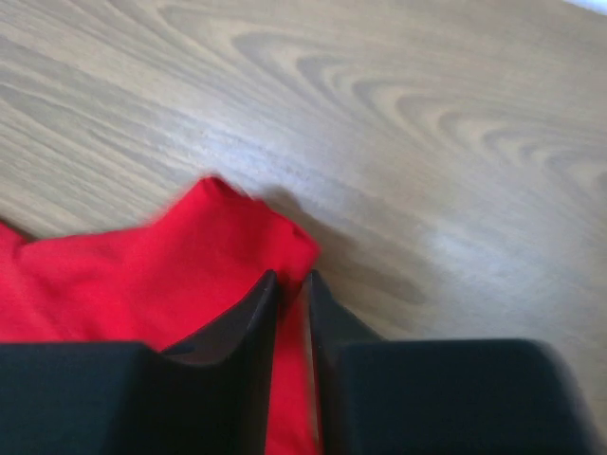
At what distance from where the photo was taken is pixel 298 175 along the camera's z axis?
0.179 meters

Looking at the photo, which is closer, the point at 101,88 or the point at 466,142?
the point at 466,142

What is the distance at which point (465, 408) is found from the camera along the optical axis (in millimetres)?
30

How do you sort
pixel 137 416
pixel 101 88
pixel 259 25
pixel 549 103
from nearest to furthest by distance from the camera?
1. pixel 137 416
2. pixel 549 103
3. pixel 259 25
4. pixel 101 88

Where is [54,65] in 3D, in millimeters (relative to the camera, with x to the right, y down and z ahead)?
(-143, -93, 209)

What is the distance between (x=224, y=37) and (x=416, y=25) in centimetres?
9.2

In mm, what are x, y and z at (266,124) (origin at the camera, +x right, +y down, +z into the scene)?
(-19, -51, 181)

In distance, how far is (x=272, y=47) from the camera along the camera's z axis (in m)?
0.177

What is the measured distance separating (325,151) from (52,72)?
0.166 meters

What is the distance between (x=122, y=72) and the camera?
19.8 cm

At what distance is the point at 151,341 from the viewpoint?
200 millimetres

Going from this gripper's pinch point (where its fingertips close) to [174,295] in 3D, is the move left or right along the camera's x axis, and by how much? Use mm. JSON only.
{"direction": "left", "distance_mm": 62}

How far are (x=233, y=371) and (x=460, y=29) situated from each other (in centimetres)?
16.4

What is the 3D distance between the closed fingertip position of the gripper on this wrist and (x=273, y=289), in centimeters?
2.4

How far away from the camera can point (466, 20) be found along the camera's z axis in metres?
0.156

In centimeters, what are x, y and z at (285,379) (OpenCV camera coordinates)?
(-1.0, 7.4, 18.3)

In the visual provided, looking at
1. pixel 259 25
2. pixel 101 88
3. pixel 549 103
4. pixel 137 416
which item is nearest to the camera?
pixel 137 416

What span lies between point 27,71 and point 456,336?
273 millimetres

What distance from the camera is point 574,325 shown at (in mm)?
154

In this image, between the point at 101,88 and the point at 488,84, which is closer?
the point at 488,84

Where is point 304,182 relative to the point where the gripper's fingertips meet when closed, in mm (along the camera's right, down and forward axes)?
(5, -42, 29)

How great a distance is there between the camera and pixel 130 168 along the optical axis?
0.201 m

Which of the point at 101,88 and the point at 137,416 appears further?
the point at 101,88

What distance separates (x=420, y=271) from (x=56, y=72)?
0.225 meters

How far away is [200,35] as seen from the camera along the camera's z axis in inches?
7.32

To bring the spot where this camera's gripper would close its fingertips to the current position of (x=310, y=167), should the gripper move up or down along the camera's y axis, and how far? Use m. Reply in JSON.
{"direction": "up", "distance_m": 0.049}

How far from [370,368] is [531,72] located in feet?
0.546
